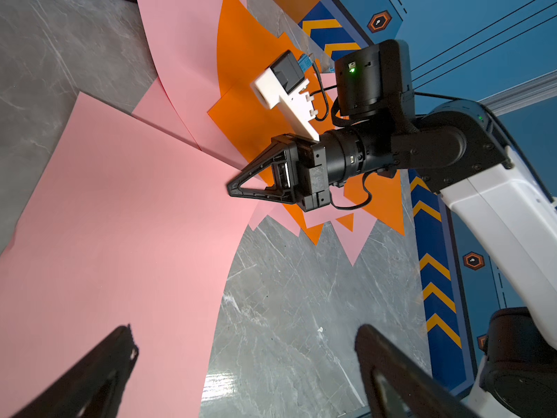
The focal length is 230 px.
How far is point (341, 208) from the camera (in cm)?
46.9
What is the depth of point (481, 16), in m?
0.496
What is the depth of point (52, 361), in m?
0.192
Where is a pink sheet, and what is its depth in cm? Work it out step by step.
Location: (119, 251)
Endpoints: (2, 254), (208, 358)
Apparent size = sqrt((208 - 2)^2 + (358 - 254)^2) = 231 px
Actual size ≈ 21.4 cm
Distance = focal length * actual size / apparent size = 230 * 21.4 / 231 = 21.3 cm
